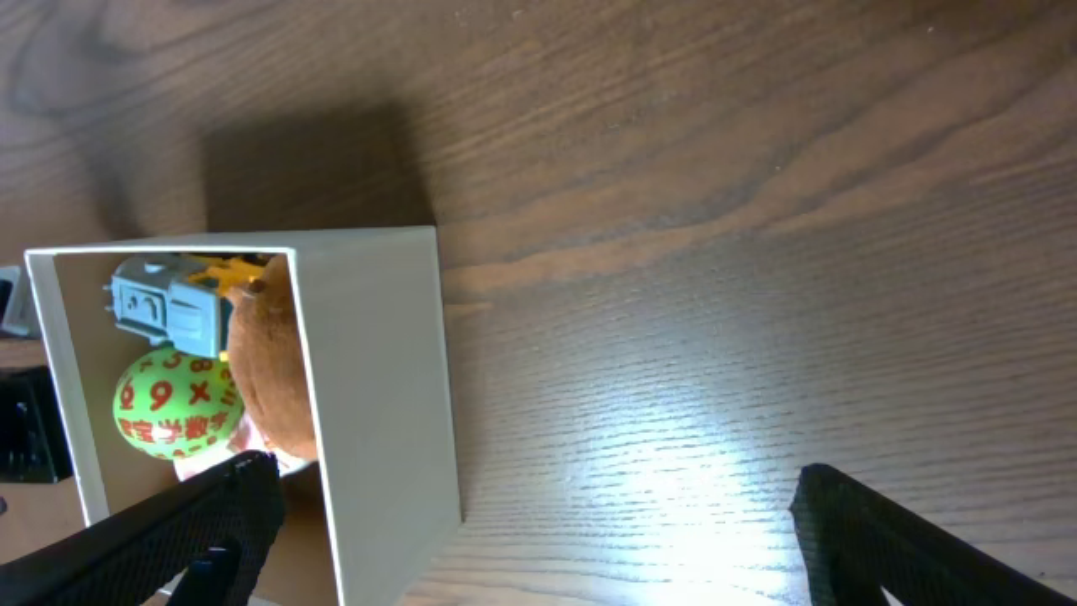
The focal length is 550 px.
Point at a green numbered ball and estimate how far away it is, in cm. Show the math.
Location: (177, 404)
Edges: (155, 350), (194, 453)
Apparent span = √((194 - 155)² + (453 - 350)²) = 110 px
Physical span ≈ 6.1 cm
Depth = focal length × physical span / apparent span = 550 × 6.1 / 110 = 30.5 cm
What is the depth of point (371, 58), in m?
0.295
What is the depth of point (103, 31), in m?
0.368
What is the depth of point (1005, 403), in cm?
21.7
